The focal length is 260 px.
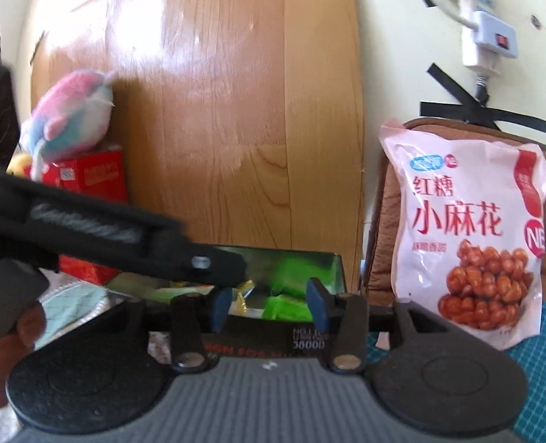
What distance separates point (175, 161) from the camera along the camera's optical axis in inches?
14.18

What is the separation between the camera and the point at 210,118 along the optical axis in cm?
32.1

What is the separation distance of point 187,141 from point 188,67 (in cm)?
10.6

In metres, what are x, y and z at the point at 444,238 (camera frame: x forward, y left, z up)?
(0.208, -0.158, -0.016)

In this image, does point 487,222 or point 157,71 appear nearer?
point 487,222

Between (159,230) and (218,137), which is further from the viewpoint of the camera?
(218,137)

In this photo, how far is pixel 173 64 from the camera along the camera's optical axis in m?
0.310

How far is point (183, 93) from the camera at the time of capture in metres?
0.321

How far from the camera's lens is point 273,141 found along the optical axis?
1.011ft

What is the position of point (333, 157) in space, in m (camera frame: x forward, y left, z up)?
(0.296, -0.071, 0.074)

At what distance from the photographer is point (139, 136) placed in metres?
0.364

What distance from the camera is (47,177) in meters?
0.298

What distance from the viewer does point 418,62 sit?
0.247 meters

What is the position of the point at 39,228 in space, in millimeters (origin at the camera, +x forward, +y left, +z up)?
(52, 64, -2)

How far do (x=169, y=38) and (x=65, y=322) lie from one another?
0.417 meters

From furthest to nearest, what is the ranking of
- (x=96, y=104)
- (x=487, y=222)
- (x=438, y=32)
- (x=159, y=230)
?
(x=96, y=104)
(x=438, y=32)
(x=487, y=222)
(x=159, y=230)

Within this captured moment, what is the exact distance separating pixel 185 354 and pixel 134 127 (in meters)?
0.405

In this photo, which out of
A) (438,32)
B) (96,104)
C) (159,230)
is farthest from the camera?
(96,104)

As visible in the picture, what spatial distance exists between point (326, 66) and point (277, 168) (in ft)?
0.455

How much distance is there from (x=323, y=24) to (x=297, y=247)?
29.8cm

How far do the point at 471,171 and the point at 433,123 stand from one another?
3.25 inches

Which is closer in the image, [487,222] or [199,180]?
[487,222]

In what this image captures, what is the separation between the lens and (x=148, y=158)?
0.371m
